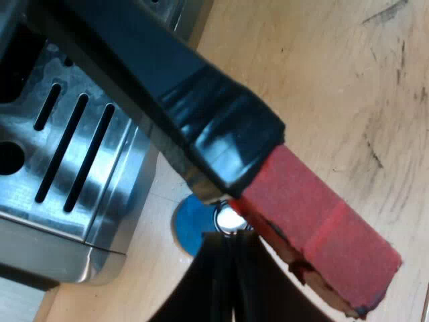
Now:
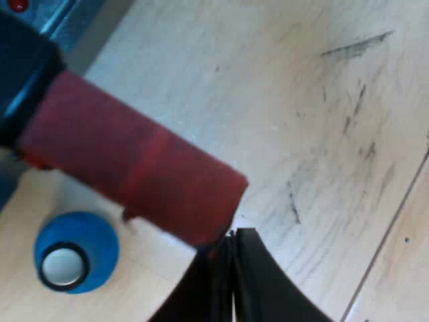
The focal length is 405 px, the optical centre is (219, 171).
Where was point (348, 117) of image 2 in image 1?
[397, 70]
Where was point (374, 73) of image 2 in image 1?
[408, 30]
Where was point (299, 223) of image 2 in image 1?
[382, 167]
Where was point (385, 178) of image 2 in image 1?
out of view
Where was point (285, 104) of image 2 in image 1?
[345, 69]
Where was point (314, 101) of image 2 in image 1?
[367, 62]
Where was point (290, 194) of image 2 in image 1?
[368, 144]
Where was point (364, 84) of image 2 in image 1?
[403, 40]
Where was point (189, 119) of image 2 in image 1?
[270, 96]
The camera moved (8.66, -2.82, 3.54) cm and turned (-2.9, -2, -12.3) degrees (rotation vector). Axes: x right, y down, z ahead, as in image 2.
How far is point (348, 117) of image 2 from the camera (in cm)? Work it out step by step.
In image 1: (397, 70)
Lens distortion: small
With the camera's turn undone = (397, 70) rotated by (2.9, 2, 12.3) degrees = (437, 89)
Shift in x = 437 − 348 = 89 px
Pixels from centre = 437 − 219 = 218 px
Depth = (focal length × move right − pixels from centre × move ahead) / shift = (405 × 8.66 − 218 × 3.54) / 89 = (3507.3 − 771.72) / 89 = 2735.58 / 89 = 30.7 cm
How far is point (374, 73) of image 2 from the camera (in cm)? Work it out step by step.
In image 1: (408, 30)
Lens distortion: small
With the camera's turn undone = (408, 30) rotated by (2.9, 2, 12.3) degrees = (458, 51)
Shift in x = 458 − 374 = 84 px
Pixels from centre = 458 − 219 = 239 px
Depth = (focal length × move right − pixels from centre × move ahead) / shift = (405 × 8.66 − 239 × 3.54) / 84 = (3507.3 − 846.06) / 84 = 2661.24 / 84 = 31.7 cm
